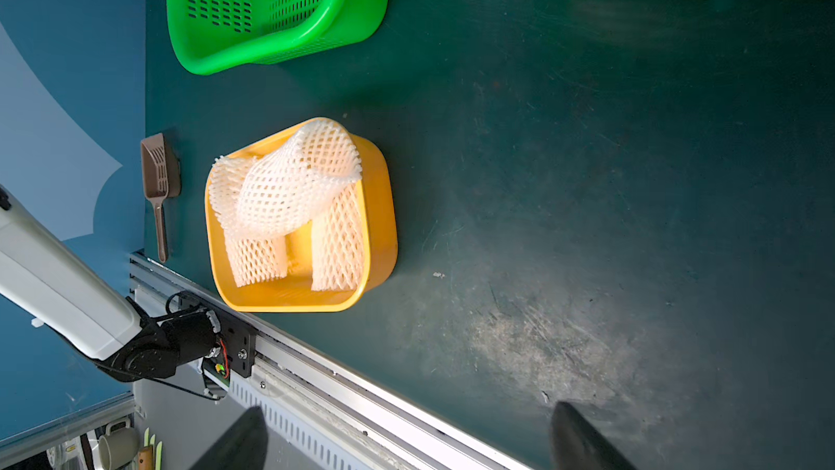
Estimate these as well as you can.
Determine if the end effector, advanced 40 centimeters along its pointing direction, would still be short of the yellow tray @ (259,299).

no

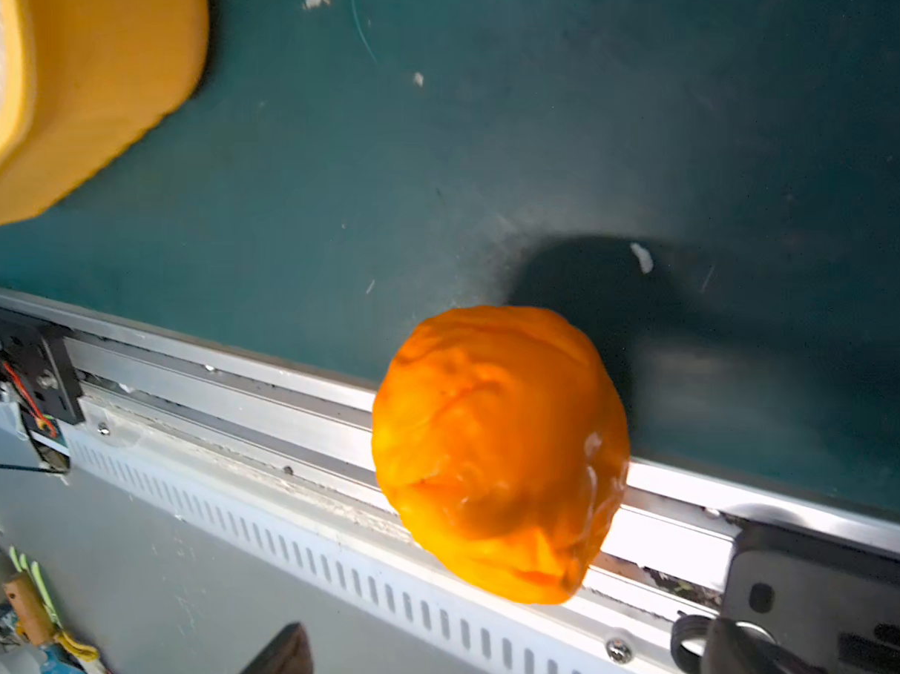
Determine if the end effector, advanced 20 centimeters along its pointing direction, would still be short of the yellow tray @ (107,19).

no

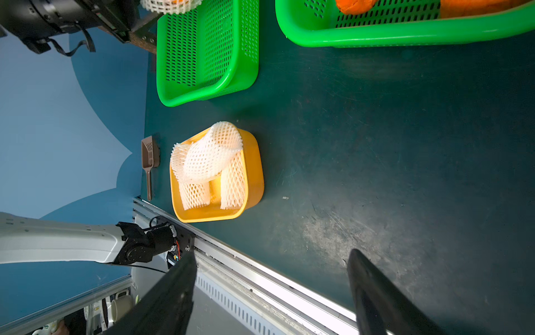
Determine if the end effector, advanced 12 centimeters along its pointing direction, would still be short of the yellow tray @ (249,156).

yes

